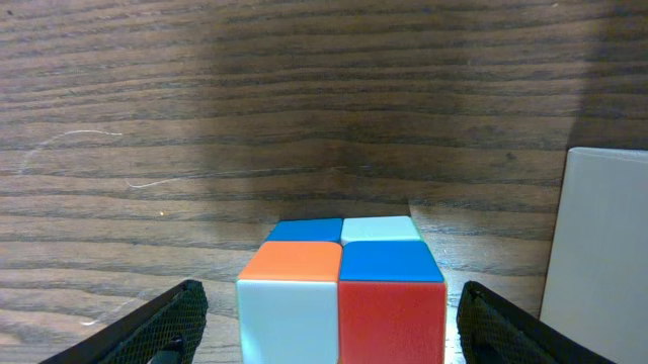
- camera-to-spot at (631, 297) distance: 84 millimeters.
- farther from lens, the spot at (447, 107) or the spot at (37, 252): The spot at (37, 252).
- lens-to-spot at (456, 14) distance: 108 millimeters.
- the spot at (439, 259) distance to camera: 123 millimeters.
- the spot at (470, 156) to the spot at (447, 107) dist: 19 millimeters.
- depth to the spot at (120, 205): 132 millimeters.
